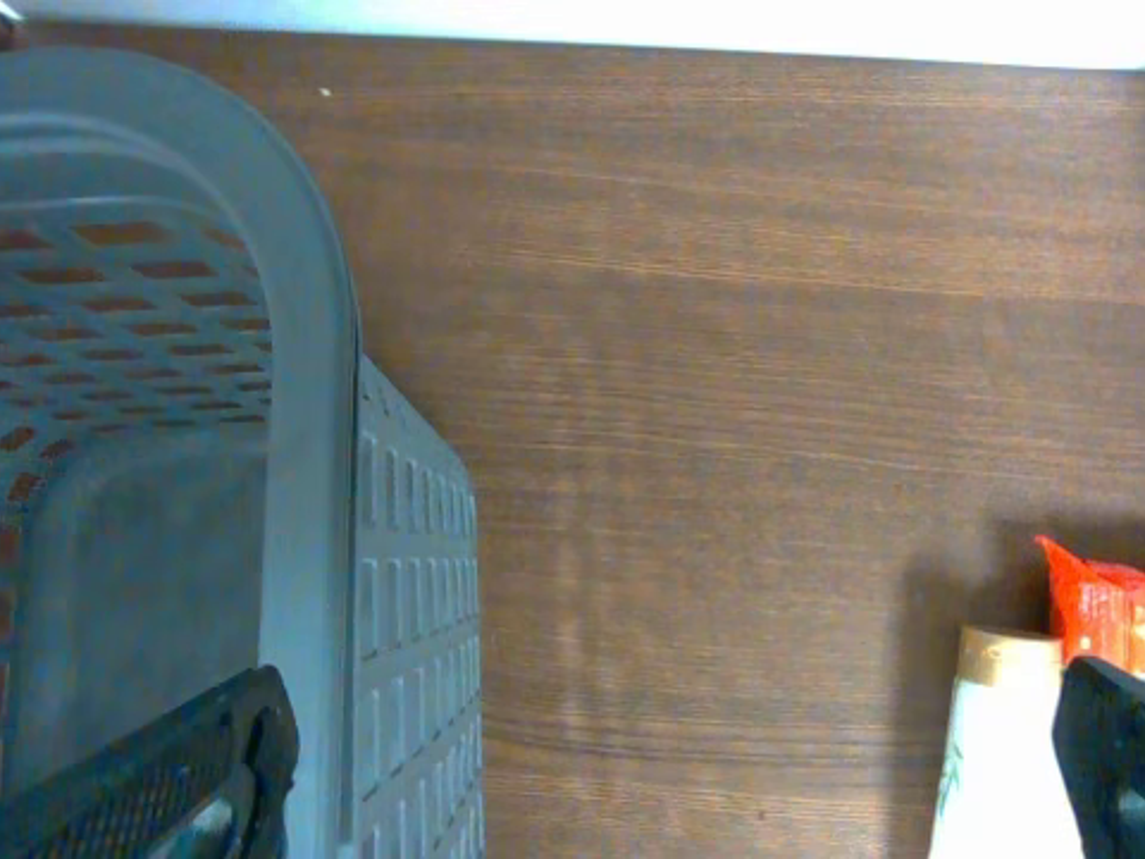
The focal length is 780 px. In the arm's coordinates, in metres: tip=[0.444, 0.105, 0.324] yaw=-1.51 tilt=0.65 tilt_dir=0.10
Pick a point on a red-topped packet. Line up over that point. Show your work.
Red-topped packet: pixel (1136, 619)
Going straight down, the gripper lands at: (693, 611)
Gap right in the image ≈ 0.217 m
Gap up in the image ≈ 0.000 m
Image right, in the arm's axes = (cos(yaw), sin(yaw)) = (cos(-1.51), sin(-1.51)) = (0.061, -0.998)
Image up, in the arm's axes = (-sin(yaw), cos(yaw)) = (0.998, 0.061)
Move = gap right · image right + gap up · image up = 0.217 · (0.061, -0.998) + 0.000 · (0.998, 0.061) = (0.013, -0.217) m
Goal = tip + move = (0.444, 0.105) + (0.013, -0.217) = (0.457, -0.112) m
Length of the move = √(0.013² + (-0.217)²) = 0.217 m
Lined up before moving (within 0.02 m)? 0.217 ≥ 0.02, so no
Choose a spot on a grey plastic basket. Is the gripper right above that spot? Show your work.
Grey plastic basket: pixel (196, 504)
Going straight down, the gripper lands at: (693, 611)
Gap right in the image ≈ -0.279 m
Gap up in the image ≈ 0.055 m
Image right, in the arm's axes = (cos(yaw), sin(yaw)) = (cos(-1.51), sin(-1.51)) = (0.061, -0.998)
Image up, in the arm's axes = (-sin(yaw), cos(yaw)) = (0.998, 0.061)
Move = gap right · image right + gap up · image up = -0.279 · (0.061, -0.998) + 0.055 · (0.998, 0.061) = (0.038, 0.282) m
Goal = tip + move = (0.444, 0.105) + (0.038, 0.282) = (0.482, 0.387) m
Length of the move = √(0.038² + 0.282²) = 0.285 m
Lined up (within 0.02 m)? 0.285 ≥ 0.02, so no
